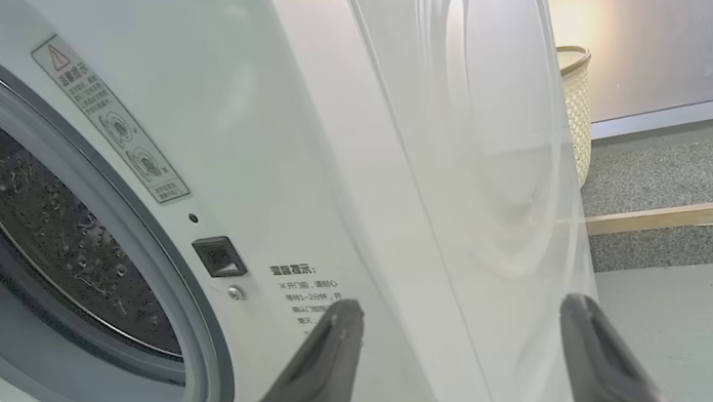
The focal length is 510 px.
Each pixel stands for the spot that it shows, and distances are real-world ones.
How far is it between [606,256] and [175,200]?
82.0 cm

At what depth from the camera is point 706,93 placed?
3.239 feet

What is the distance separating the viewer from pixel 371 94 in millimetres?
213

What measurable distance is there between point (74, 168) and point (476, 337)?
0.228 meters

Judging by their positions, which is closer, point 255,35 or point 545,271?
point 255,35

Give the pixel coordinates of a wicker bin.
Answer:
(575, 110)

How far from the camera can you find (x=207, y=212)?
0.262 metres

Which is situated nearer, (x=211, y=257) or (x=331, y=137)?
(x=331, y=137)

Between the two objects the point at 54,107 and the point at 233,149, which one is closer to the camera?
the point at 233,149

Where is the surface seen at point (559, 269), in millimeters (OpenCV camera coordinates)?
(201, 67, 473)

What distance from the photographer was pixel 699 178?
2.730 feet

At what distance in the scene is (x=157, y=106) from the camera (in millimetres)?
214

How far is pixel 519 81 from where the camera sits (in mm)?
405

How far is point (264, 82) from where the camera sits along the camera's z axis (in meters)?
0.187

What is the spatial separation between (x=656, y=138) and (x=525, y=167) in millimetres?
823

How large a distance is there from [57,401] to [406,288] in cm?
40.8

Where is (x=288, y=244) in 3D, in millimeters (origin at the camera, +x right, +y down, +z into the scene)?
(-27, 19, 219)

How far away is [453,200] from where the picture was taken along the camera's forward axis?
271 millimetres
